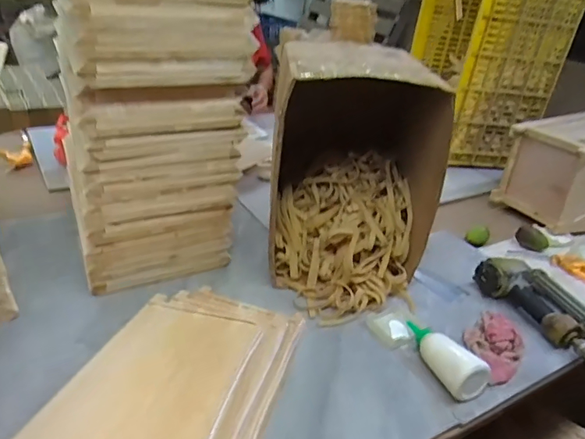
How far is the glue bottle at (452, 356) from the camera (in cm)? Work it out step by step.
Opposite edges: (408, 320), (473, 398)
Real size: about 15.5 cm
Apparent size = sqrt((473 - 408)^2 + (398 - 320)^2) = 102 px
Focal length: about 460 px
Distance from the camera = focal length * real size / apparent size = 460 * 15.5 / 102 = 69.9 cm
